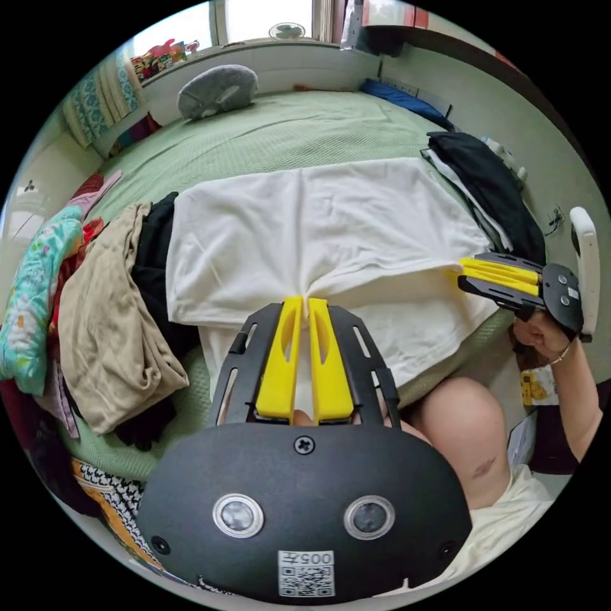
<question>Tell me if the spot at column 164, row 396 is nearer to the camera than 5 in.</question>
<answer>no</answer>
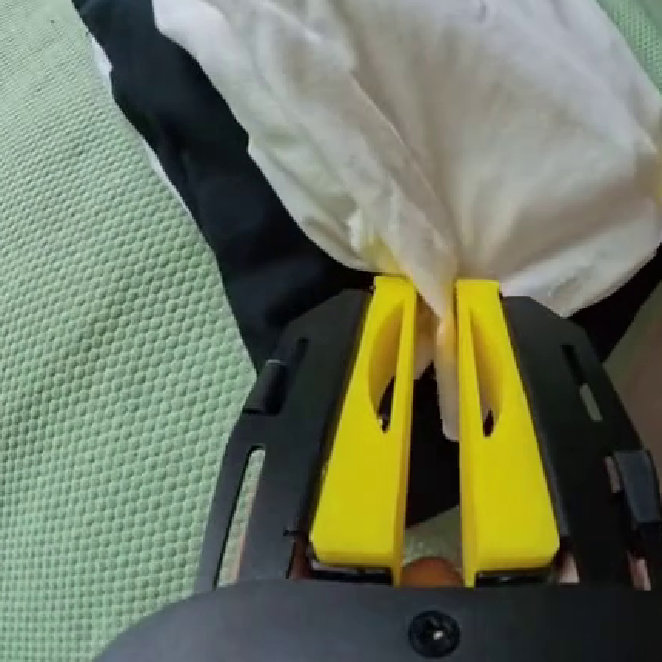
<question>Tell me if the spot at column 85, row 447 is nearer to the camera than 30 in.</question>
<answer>yes</answer>
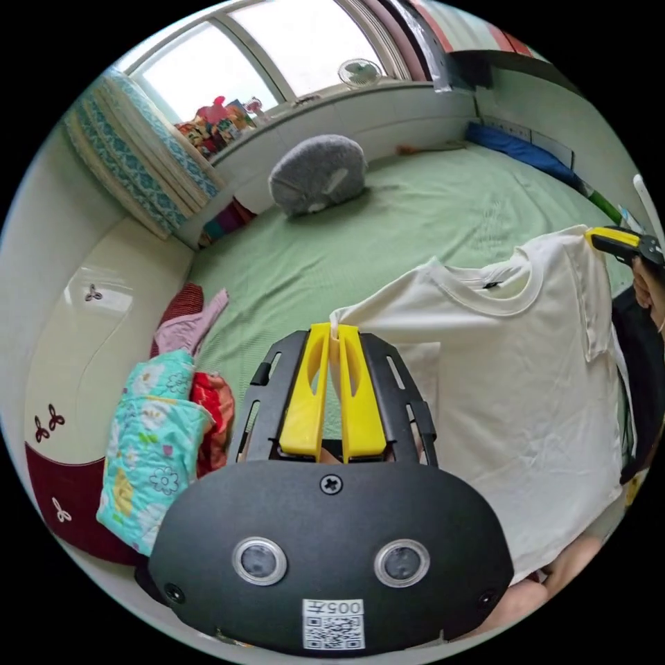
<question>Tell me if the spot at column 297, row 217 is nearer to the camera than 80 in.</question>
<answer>yes</answer>
